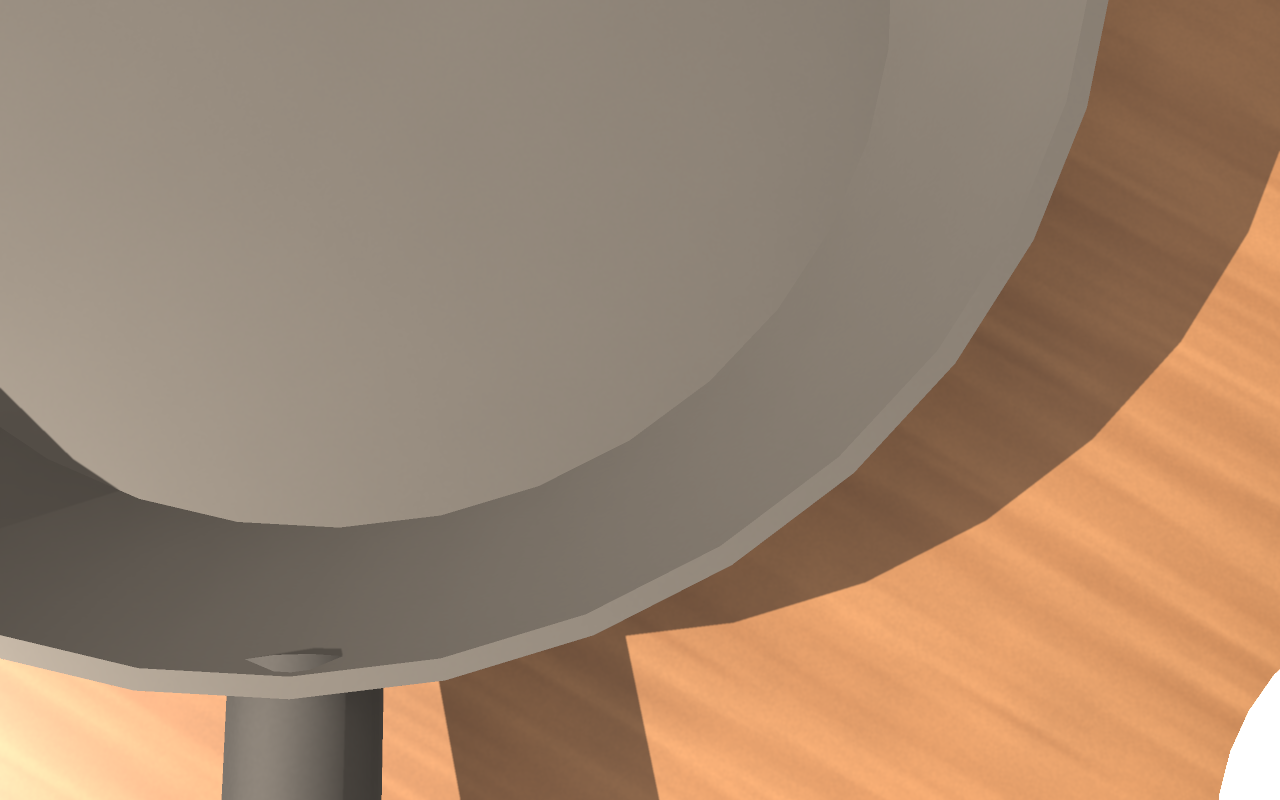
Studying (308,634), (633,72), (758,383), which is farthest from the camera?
(633,72)

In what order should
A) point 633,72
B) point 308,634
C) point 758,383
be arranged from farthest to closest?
point 633,72
point 758,383
point 308,634

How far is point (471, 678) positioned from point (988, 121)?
118 millimetres

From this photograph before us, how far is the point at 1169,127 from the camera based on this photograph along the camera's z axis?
302 millimetres

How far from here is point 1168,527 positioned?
0.29m

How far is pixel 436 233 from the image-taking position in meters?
0.29

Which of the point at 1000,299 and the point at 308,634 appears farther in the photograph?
the point at 1000,299

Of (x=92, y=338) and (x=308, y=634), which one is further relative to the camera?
(x=92, y=338)

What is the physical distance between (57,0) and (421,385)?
90 mm

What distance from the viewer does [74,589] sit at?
0.26m

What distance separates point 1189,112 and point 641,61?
92 millimetres

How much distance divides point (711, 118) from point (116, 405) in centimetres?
10.7

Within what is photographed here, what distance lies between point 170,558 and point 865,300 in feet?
0.37

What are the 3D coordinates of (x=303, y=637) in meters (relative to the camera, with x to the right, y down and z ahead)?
(-0.047, 0.033, 0.253)

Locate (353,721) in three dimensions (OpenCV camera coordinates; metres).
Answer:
(-0.039, 0.044, 0.245)

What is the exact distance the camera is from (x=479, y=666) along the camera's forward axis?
243 millimetres

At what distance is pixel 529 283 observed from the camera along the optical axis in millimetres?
293

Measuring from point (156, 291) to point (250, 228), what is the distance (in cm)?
1.8

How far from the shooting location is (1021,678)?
0.29 m

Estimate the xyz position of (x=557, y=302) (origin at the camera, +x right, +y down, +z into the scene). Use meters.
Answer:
(-0.013, -0.016, 0.293)

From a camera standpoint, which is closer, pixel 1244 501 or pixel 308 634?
pixel 308 634

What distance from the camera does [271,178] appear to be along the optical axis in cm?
29.6

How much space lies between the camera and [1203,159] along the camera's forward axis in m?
0.30
